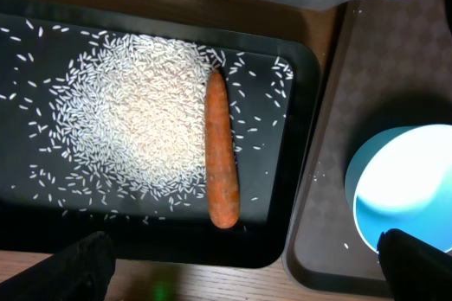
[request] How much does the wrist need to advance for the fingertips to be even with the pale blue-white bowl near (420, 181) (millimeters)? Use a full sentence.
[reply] Moving straight along its axis, the tool tip reaches the level of the pale blue-white bowl near (420, 181) after 155 mm.
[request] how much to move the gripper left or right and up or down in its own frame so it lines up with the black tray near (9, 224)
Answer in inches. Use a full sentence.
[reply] Aligning the claw with the black tray near (9, 224) in gripper coordinates takes 8.2 in to the left and 3.8 in down.
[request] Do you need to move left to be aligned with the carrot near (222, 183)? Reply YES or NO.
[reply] YES
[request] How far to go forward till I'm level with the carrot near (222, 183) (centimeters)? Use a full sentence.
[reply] The along-axis distance from the fingertips to the carrot near (222, 183) works out to 12.2 cm.
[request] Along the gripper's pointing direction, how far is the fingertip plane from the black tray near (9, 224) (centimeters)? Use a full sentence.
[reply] Along the tool axis, the black tray near (9, 224) sits beyond the tool tip by 11.9 cm.
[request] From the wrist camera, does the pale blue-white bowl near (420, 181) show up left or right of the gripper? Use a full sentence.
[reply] With the gripper as reference, the pale blue-white bowl near (420, 181) sits to the right.
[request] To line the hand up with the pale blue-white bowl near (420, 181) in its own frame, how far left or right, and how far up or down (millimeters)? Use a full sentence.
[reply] The alignment correction needed for the pale blue-white bowl near (420, 181) in the gripper's frame is 168 mm to the right and 75 mm down.
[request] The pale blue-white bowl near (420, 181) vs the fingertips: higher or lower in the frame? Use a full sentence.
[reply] In the frame, the pale blue-white bowl near (420, 181) appears higher than the fingertips.
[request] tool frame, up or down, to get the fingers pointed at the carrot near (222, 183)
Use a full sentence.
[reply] For pointing at the carrot near (222, 183), the required vertical shift in the gripper's own frame is down.
